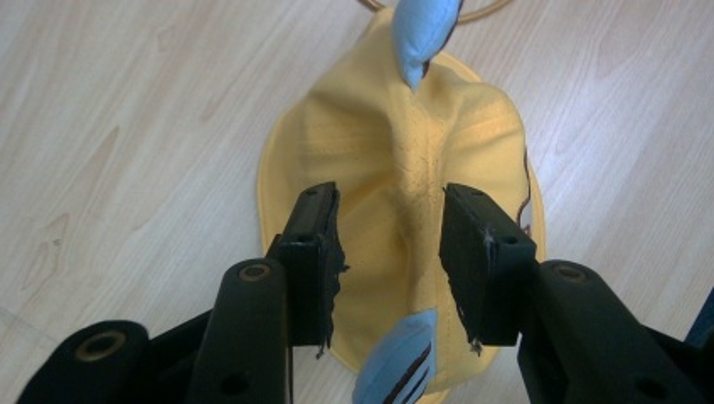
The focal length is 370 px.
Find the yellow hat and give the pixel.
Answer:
[404, 177]

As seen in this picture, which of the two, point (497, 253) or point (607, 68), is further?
point (607, 68)

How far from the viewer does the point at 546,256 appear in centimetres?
23.9

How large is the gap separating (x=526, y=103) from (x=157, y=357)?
0.25 meters

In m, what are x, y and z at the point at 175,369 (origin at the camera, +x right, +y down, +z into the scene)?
(-0.031, 0.029, 0.062)

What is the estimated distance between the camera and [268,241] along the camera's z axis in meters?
0.24

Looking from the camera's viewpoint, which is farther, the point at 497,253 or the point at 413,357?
the point at 413,357

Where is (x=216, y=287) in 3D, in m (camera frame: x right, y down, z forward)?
(-0.099, 0.059, 0.256)

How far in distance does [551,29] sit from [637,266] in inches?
6.62

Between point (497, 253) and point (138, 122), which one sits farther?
point (138, 122)

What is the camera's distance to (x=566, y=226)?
0.24 meters

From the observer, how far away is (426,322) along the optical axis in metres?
0.12

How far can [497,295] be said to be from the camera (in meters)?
0.08

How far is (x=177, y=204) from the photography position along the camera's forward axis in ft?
0.85

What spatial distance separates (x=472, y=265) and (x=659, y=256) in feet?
0.74

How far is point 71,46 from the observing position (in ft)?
0.89

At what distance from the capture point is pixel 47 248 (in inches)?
10.36

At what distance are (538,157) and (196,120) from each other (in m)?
0.24
